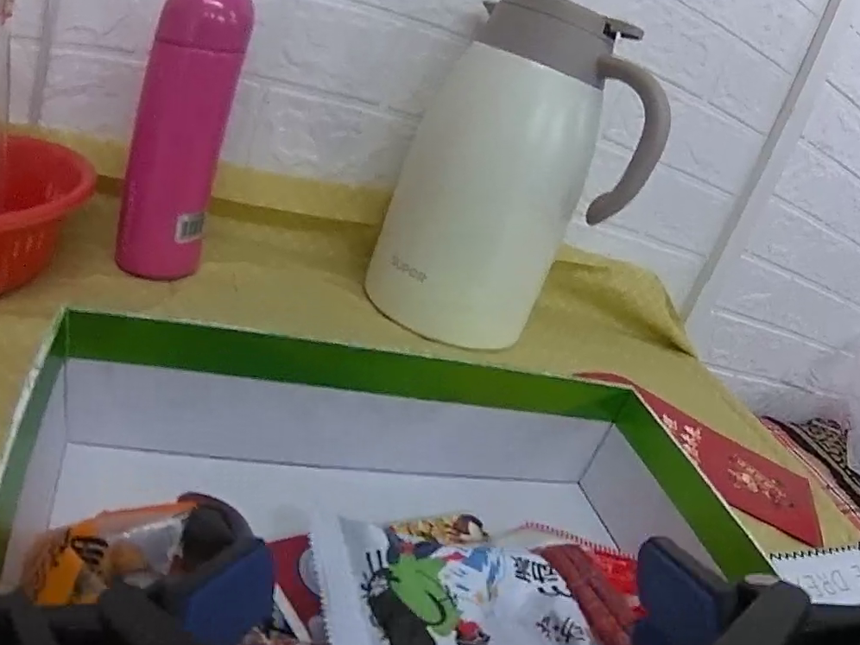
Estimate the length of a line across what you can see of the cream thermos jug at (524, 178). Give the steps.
Actual size ≈ 14.3 cm
Endpoints: (422, 121), (600, 221)
Size in pixels = √((600 − 422)² + (221 − 121)²) = 204 px
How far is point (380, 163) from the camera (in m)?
0.496
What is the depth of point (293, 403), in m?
0.273
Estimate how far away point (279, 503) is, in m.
0.270
